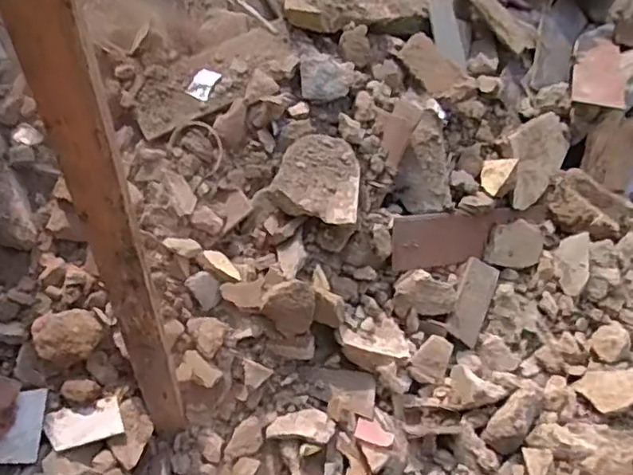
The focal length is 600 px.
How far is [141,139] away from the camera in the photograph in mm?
1276

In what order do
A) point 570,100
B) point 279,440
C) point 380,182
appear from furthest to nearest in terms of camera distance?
point 570,100, point 380,182, point 279,440

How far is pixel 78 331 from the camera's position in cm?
110.8

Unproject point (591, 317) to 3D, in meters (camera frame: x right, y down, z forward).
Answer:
(0.599, 0.175, 1.310)

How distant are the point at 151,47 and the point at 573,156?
1031mm

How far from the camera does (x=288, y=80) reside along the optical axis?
129.8 centimetres

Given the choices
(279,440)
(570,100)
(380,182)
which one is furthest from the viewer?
(570,100)

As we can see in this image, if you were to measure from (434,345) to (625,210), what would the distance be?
2.007 feet

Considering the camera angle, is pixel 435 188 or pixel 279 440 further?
pixel 435 188

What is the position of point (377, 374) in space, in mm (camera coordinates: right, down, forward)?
(118, 264, 1159)

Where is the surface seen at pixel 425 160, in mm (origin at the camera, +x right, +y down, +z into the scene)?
(234, -165, 1289)

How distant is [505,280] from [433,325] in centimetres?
20.6

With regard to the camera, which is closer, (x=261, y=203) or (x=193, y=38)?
(x=261, y=203)

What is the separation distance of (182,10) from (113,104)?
1.084 feet

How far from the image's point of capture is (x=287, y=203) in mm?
1189

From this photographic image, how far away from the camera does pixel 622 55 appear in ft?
5.146

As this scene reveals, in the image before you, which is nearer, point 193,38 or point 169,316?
point 169,316

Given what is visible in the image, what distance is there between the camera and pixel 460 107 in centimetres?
139.4

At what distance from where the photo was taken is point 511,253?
1347 millimetres

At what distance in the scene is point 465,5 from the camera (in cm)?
147.0

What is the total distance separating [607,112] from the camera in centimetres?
140.8

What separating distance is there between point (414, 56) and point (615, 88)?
1.634 ft

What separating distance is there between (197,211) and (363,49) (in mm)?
513
